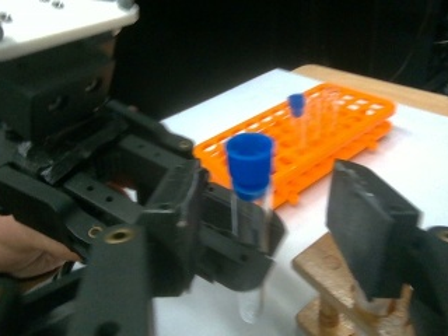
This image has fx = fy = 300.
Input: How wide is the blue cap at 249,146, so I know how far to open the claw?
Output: 14 mm.
